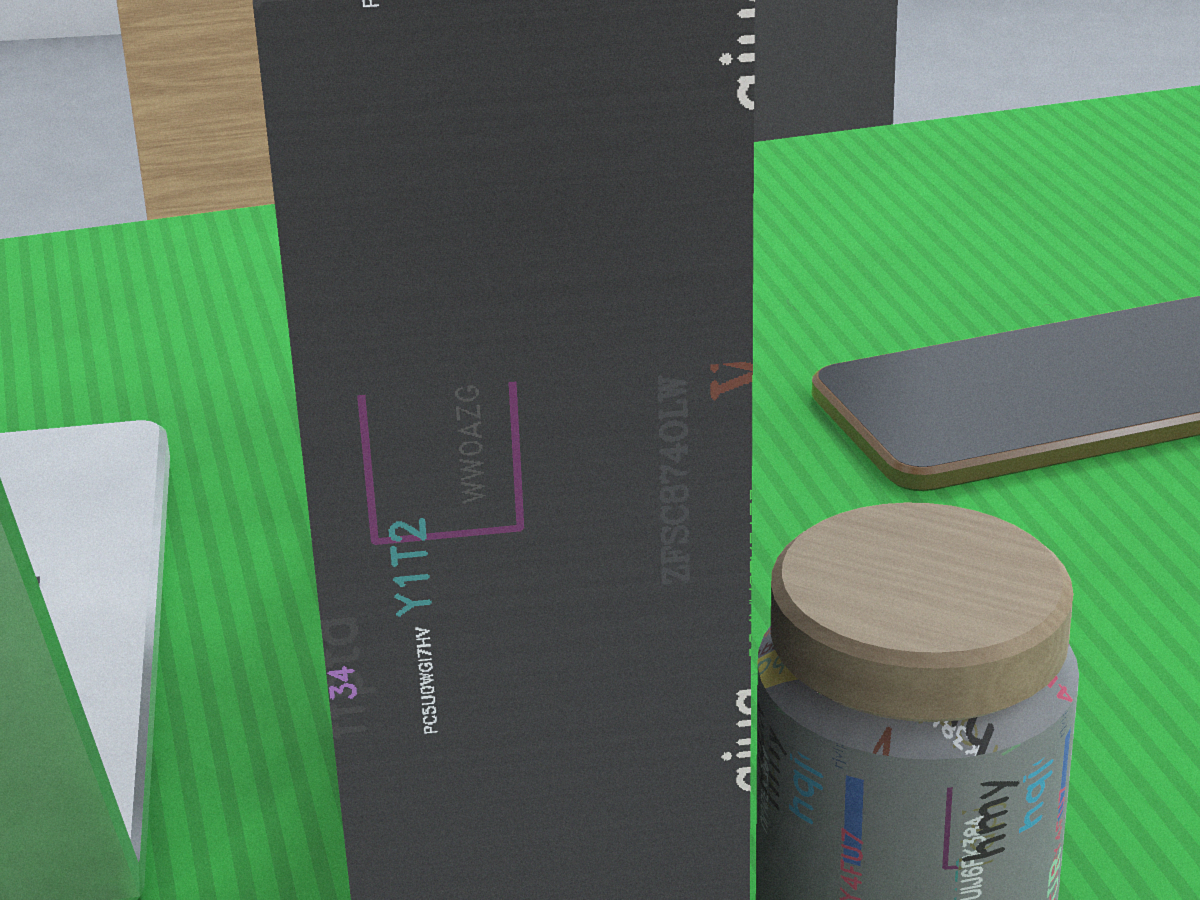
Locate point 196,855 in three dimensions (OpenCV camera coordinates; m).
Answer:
(-0.095, 0.095, 0.512)

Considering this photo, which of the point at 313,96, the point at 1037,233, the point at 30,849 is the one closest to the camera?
the point at 313,96

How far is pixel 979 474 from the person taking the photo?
651mm

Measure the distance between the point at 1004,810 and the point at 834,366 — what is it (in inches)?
12.56

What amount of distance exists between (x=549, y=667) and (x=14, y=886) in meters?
0.237

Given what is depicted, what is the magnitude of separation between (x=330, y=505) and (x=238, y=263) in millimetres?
556

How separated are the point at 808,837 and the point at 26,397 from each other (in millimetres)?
395

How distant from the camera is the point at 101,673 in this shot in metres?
0.558

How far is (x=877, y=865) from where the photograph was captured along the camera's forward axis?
0.403 m

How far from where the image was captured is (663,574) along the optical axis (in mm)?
278

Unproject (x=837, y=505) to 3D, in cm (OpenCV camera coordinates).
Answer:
(7.0, 1.6, 64.4)

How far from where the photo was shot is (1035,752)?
396 mm

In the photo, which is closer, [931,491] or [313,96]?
[313,96]

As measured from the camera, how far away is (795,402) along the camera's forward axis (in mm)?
701

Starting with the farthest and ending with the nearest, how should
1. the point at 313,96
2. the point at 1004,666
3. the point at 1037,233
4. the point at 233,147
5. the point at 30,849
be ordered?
the point at 233,147, the point at 1037,233, the point at 30,849, the point at 1004,666, the point at 313,96

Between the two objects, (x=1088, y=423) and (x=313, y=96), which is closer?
(x=313, y=96)

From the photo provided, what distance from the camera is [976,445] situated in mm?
656

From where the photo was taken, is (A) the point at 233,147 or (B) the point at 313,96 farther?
(A) the point at 233,147

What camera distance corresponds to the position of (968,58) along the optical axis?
10.072 ft

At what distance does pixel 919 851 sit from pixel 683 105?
0.195m

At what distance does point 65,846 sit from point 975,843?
192 mm

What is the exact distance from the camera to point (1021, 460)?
0.654 metres

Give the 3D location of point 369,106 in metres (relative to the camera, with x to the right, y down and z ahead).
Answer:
(-0.026, -0.038, 0.243)
